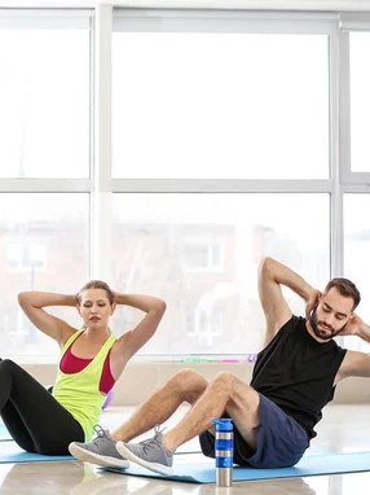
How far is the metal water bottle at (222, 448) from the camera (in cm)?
405.5
